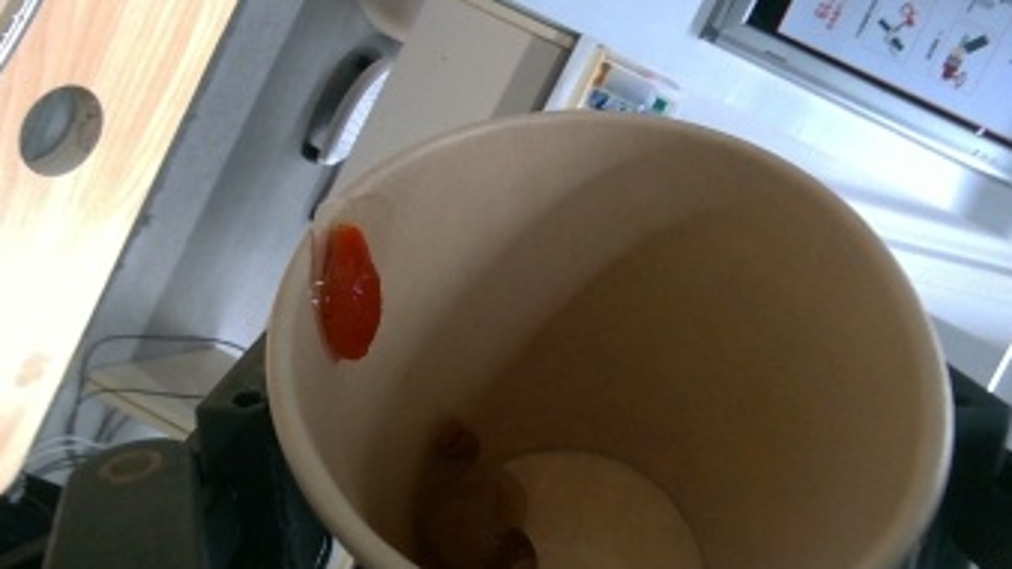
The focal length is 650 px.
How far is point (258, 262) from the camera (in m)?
2.039
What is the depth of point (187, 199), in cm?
152.8
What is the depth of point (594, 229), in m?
0.109
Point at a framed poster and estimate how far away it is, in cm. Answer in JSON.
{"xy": [956, 28], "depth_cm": 138.8}
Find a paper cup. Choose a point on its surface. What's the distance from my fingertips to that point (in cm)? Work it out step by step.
Where the fingertips would meet: pixel (564, 325), depth: about 11.2 cm
Paper cup: pixel (654, 315), depth: about 12.0 cm
Forward = object depth - fingertip depth = 12.0 - 11.2 = 0.8 cm
Right of the fingertips: about 1.7 cm
Down from the fingertips: about -0.1 cm
Distance = sqrt(forward^2 + right^2 + down^2) = sqrt(0.8^2 + 1.7^2 + (-0.1)^2) = 1.9 cm
